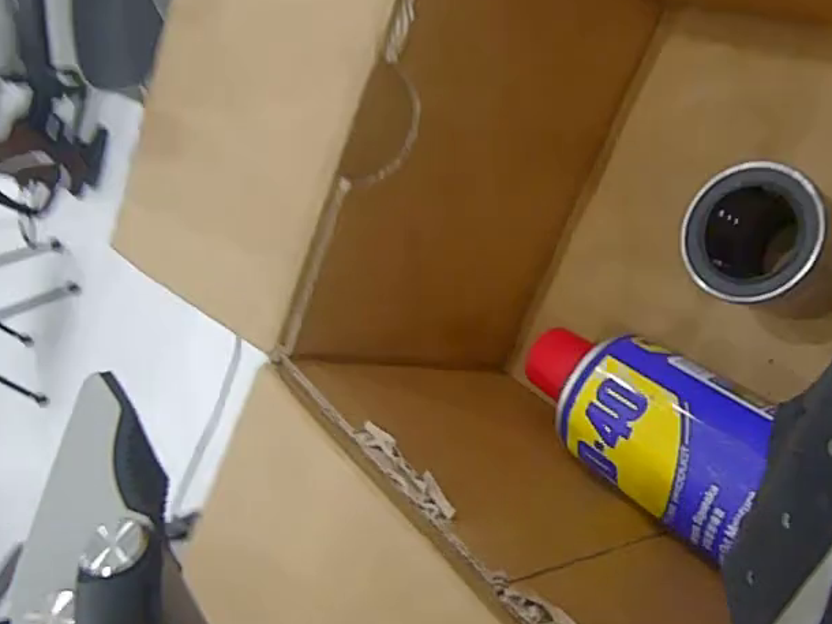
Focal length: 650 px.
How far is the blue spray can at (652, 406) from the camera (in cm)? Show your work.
Actual size ~ 5.8 cm
Edges: (609, 483), (681, 357)
Size in the image = sqrt((681 - 609)**2 + (483 - 357)**2) = 145 px
Distance from the camera = focal length * actual size / size in the image = 650 * 5.8 / 145 = 26.0 cm
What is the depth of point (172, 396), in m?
2.013
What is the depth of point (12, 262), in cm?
297.9
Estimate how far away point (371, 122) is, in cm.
25.0
